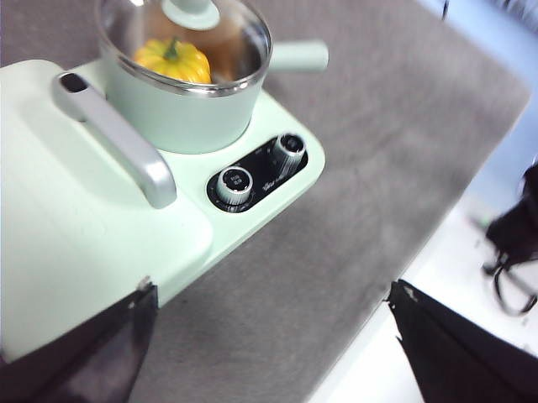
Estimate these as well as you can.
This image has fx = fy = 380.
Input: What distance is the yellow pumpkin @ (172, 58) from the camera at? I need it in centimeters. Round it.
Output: 38
